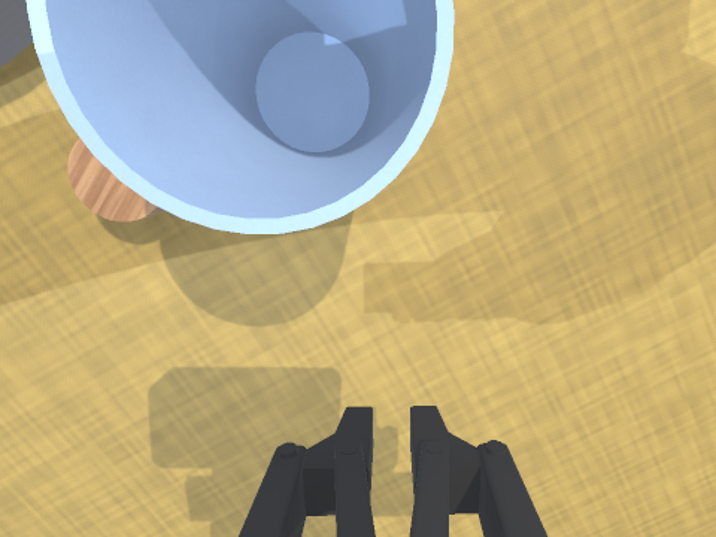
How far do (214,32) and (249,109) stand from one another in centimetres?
3.6

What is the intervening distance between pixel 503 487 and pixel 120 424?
0.191 metres

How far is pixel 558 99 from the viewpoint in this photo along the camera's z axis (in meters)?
0.178

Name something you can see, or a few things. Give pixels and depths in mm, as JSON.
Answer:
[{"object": "cup", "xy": [248, 99], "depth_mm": 168}]

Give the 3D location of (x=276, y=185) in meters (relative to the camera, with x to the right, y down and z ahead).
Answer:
(-0.020, -0.021, 0.117)

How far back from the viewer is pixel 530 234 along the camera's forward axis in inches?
7.61

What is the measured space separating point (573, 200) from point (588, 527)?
0.180 meters

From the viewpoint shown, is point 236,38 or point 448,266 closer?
point 236,38

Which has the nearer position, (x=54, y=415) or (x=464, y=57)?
(x=464, y=57)

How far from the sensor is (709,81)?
0.574 feet

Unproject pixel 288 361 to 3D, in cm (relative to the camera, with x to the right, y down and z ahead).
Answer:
(-3.1, 4.3, 21.1)

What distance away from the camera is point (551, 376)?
0.212m

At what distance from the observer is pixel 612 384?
21.2 centimetres

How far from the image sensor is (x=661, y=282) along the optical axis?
0.198 metres

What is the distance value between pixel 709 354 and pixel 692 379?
1.5 centimetres

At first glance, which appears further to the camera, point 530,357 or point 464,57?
point 530,357

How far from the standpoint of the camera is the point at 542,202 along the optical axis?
0.189 meters

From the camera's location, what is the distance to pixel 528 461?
0.737 ft
